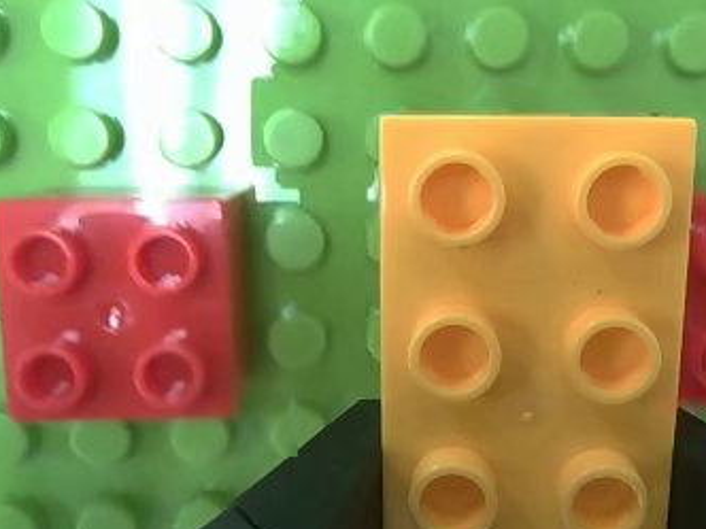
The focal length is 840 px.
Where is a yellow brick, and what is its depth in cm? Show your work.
Pixel: (532, 381)
Edges: (382, 393), (677, 398)
Size in the image = sqrt((677 - 382)^2 + (398 - 393)^2) = 295 px
Actual size ≈ 3.2 cm
Distance from the camera = focal length * actual size / size in the image = 840 * 3.2 / 295 = 9.1 cm
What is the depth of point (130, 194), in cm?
13.5
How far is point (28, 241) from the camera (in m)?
0.114
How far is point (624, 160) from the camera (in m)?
0.083
